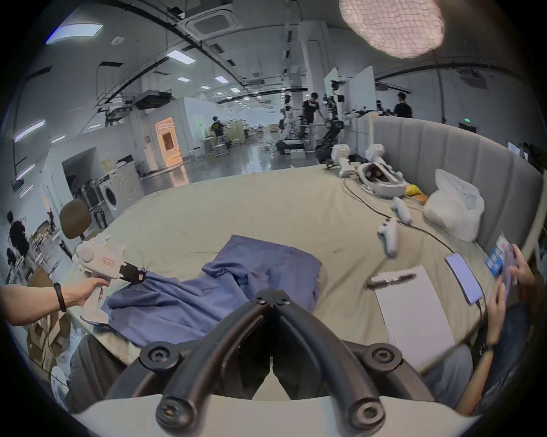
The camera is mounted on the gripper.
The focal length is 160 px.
Between the surface at (191, 228) and the surface at (233, 200), the more distant from the lens is the surface at (233, 200).
Between the surface at (141, 167) and the surface at (188, 234), the more distant from the lens is the surface at (141, 167).
Between the surface at (198, 147) and the surface at (225, 201), the more distant from the lens is the surface at (198, 147).
In camera coordinates, the surface at (274, 96) has a depth of 563.6 centimeters.
Straight-line distance, the surface at (191, 228) to the surface at (225, 201): 22.7 centimeters.
